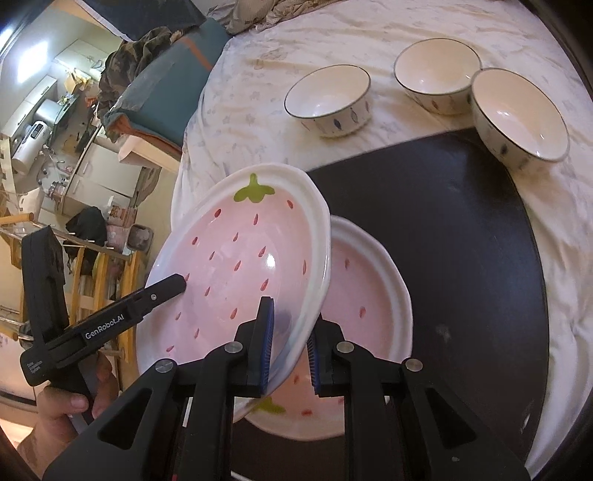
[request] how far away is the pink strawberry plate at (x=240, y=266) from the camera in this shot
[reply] Around 168 millimetres.
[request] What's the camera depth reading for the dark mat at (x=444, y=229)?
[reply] Roughly 166 millimetres.
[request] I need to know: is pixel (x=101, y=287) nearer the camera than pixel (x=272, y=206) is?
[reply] Nope
